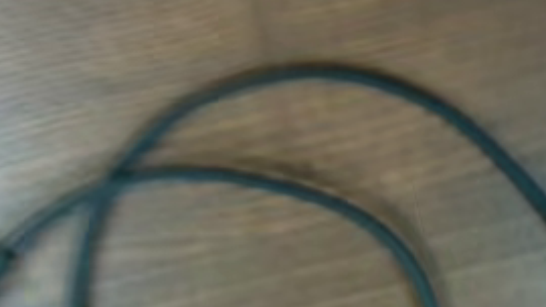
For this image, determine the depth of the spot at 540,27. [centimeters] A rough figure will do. about 18 centimeters
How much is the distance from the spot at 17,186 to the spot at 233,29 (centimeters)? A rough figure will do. about 7 centimeters
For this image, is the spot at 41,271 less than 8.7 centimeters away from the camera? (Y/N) N
